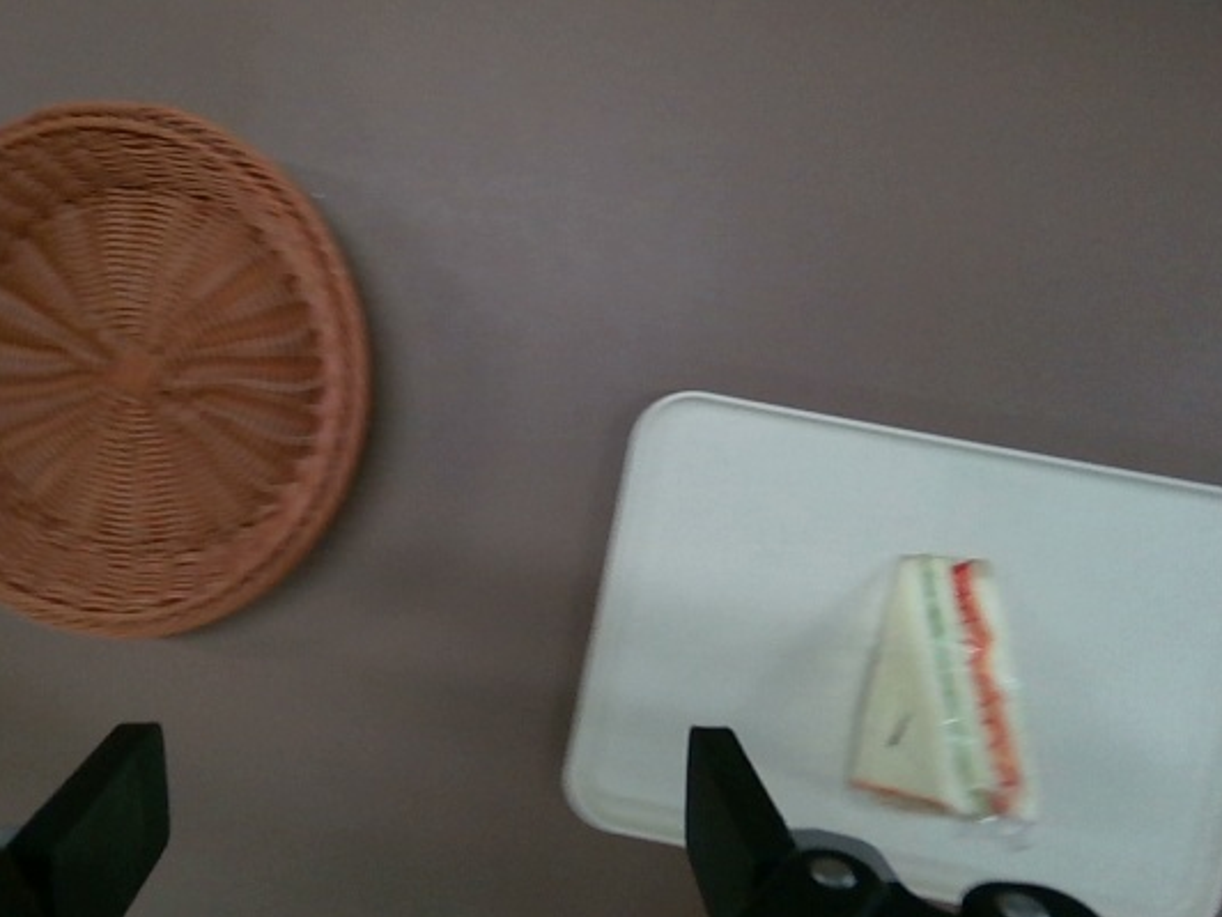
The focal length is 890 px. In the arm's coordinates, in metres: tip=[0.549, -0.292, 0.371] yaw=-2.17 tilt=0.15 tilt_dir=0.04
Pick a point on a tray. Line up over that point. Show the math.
Tray: at (766, 520)
Going straight down, the gripper lands at: (530, 508)
Offset right in the image ≈ 0.136 m
Offset up in the image ≈ -0.008 m
Image right, in the arm's axes = (cos(yaw), sin(yaw)) = (cos(-2.17), sin(-2.17)) = (-0.564, -0.826)
Image up, in the arm's axes = (-sin(yaw), cos(yaw)) = (0.826, -0.564)
Move = offset right × image right + offset up × image up = 0.136 × (-0.564, -0.826) + (-0.008) × (0.826, -0.564) = (-0.083, -0.108) m
Target = tip + move = (0.549, -0.292) + (-0.083, -0.108) = (0.466, -0.400) m
Length of the move = √((-0.083)² + (-0.108)²) = 0.136 m
Lined up already (within 0.02 m)? 0.136 ≥ 0.02, so no
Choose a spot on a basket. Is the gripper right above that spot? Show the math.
Basket: at (118, 382)
Going straight down, the gripper lands at: (530, 508)
Offset right in the image ≈ -0.244 m
Offset up in the image ≈ 0.078 m
Image right, in the arm's axes = (cos(yaw), sin(yaw)) = (cos(-2.17), sin(-2.17)) = (-0.564, -0.826)
Image up, in the arm's axes = (-sin(yaw), cos(yaw)) = (0.826, -0.564)
Move = offset right × image right + offset up × image up = -0.244 × (-0.564, -0.826) + 0.078 × (0.826, -0.564) = (0.202, 0.158) m
Target = tip + move = (0.549, -0.292) + (0.202, 0.158) = (0.751, -0.134) m
Length of the move = √(0.202² + 0.158²) = 0.256 m
Lined up (within 0.02 m)? 0.256 ≥ 0.02, so no
